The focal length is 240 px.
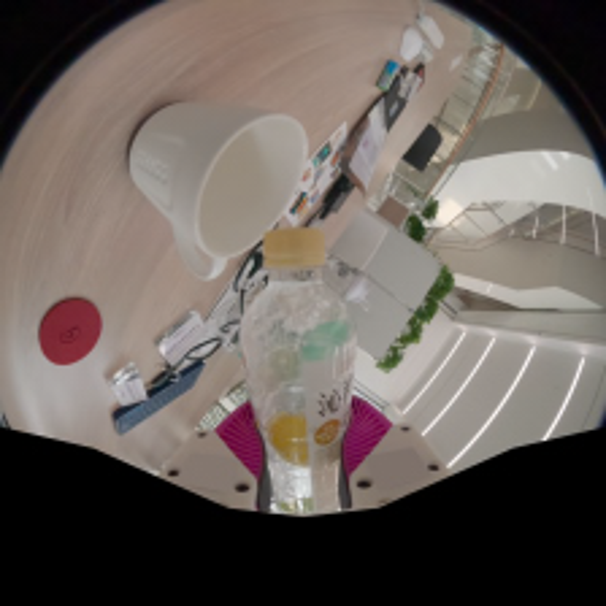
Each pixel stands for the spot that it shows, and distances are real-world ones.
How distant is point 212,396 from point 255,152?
3.067 feet

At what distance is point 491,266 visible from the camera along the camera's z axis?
486.0 cm

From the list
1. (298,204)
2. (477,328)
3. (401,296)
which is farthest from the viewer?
(477,328)

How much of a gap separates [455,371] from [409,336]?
565.4 cm

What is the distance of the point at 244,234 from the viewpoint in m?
0.148

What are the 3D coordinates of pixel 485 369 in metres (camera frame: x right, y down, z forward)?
(5.617, 2.078, 5.403)

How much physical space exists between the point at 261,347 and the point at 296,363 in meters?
0.016

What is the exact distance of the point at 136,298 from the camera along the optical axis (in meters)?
0.217

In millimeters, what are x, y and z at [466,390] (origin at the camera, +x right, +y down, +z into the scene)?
(5099, 2779, 5655)

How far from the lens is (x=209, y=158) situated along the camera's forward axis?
75 millimetres

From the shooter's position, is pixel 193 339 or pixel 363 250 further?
pixel 363 250

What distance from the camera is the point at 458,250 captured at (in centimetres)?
561.1

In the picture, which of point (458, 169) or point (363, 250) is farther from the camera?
point (458, 169)

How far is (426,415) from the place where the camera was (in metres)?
6.567

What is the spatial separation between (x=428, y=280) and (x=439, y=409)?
5.819 meters

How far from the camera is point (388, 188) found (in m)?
3.273

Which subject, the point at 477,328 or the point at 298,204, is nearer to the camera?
the point at 298,204

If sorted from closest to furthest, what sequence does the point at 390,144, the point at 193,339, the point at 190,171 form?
the point at 190,171, the point at 193,339, the point at 390,144

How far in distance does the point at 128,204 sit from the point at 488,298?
8.809m

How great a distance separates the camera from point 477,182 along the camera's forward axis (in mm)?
2943

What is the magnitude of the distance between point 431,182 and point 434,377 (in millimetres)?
6681

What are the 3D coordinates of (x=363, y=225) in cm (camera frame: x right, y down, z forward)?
(28.0, -35.0, 103.1)

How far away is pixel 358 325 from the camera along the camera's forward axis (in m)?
2.949
